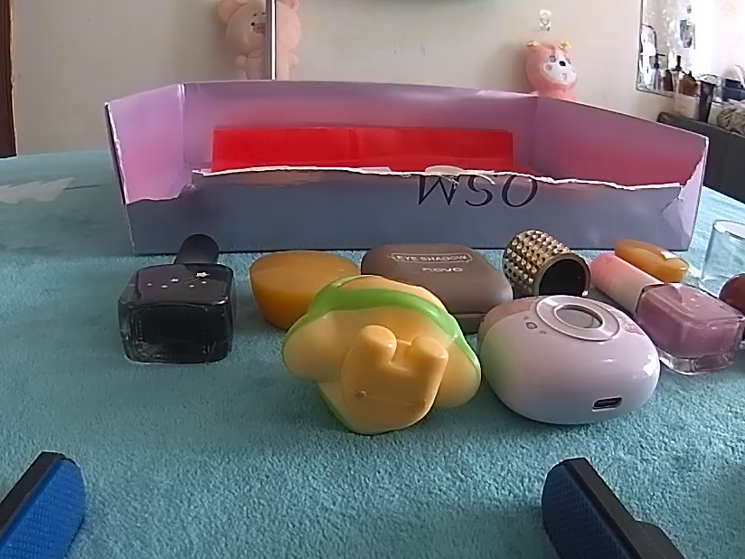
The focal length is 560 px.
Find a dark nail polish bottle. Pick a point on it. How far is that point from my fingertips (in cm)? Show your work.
Where the fingertips would meet: pixel (308, 448), depth ≈ 13.1 cm
Dark nail polish bottle: pixel (176, 311), depth ≈ 15.9 cm
Forward = object depth - fingertip depth = 15.9 - 13.1 = 2.8 cm
Right of the fingertips ≈ -3.8 cm
Down from the fingertips ≈ -3.2 cm
Straight-line distance = sqrt(forward^2 + right^2 + down^2) = sqrt(2.8^2 + (-3.8)^2 + (-3.2)^2) = 5.7 cm
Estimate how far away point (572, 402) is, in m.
0.126
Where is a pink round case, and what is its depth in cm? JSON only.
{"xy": [563, 360], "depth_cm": 12.8}
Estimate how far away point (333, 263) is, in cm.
19.2
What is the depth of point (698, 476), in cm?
11.0
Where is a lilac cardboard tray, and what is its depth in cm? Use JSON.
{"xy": [281, 205], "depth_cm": 23.0}
